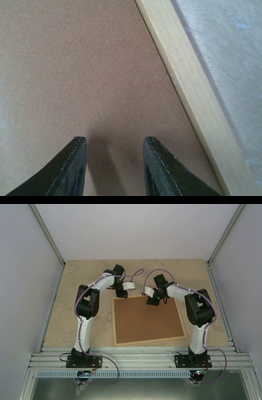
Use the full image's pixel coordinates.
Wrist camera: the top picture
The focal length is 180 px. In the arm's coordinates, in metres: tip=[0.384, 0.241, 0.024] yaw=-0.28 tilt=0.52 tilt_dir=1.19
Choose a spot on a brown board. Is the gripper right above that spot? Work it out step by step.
Brown board: at (59, 66)
Where the gripper would land: (114, 142)
Gap right in the picture ≈ -0.033 m
Gap up in the picture ≈ 0.045 m
Picture right, in the arm's axes = (cos(yaw), sin(yaw)) = (cos(-0.28), sin(-0.28)) = (0.961, -0.276)
Picture up, in the arm's axes = (-sin(yaw), cos(yaw)) = (0.276, 0.961)
Move = gap right · picture right + gap up · picture up = -0.033 · (0.961, -0.276) + 0.045 · (0.276, 0.961) = (-0.019, 0.052) m
Goal = tip + move = (0.384, 0.241) + (-0.019, 0.052) = (0.365, 0.293) m
Length of the move = √((-0.019)² + 0.052²) = 0.055 m
Lined up (within 0.02 m)? 0.055 ≥ 0.02, so no
